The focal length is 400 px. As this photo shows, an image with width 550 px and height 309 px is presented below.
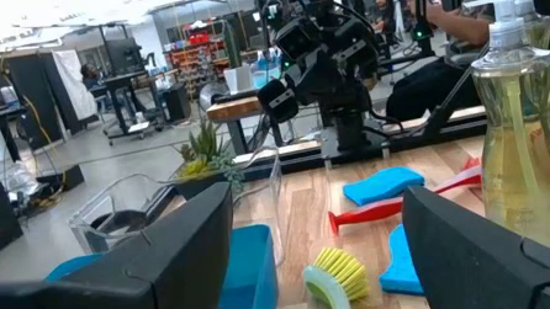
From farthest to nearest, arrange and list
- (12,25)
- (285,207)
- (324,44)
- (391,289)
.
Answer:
(12,25) > (285,207) > (324,44) > (391,289)

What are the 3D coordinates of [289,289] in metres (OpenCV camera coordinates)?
(0.016, 0.149, 0.445)

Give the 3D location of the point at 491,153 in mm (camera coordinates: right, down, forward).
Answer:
(197, -1, 356)

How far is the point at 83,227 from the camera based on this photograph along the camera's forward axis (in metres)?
0.558

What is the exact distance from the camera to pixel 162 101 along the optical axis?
4878 millimetres

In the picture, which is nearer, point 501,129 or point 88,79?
point 501,129

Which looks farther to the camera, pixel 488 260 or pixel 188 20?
pixel 188 20

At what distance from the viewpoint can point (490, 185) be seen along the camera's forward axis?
36.6cm

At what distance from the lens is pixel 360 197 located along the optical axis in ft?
1.933

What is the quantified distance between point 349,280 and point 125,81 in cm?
487.8

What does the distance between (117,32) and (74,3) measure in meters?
0.606

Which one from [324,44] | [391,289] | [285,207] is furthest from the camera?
[285,207]

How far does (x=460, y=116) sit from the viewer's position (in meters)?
0.804

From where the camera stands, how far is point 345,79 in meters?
0.649

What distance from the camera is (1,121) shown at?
3779 millimetres

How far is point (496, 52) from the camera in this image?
329mm

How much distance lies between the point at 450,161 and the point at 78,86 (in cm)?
487.7

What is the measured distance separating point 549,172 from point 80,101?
5069 mm

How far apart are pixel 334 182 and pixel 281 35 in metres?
0.270

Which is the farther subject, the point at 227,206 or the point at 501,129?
the point at 501,129

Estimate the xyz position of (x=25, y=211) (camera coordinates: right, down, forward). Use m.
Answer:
(-2.280, 0.515, 3.729)

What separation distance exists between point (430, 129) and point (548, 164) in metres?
0.436

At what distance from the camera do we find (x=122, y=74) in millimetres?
4790
